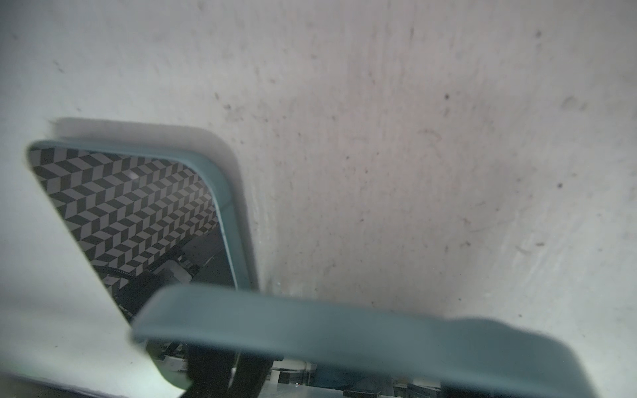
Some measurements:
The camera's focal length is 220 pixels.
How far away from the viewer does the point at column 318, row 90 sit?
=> 0.060m.
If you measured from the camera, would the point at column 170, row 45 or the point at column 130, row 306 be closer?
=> The point at column 170, row 45.
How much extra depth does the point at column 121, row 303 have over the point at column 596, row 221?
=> 0.047m.
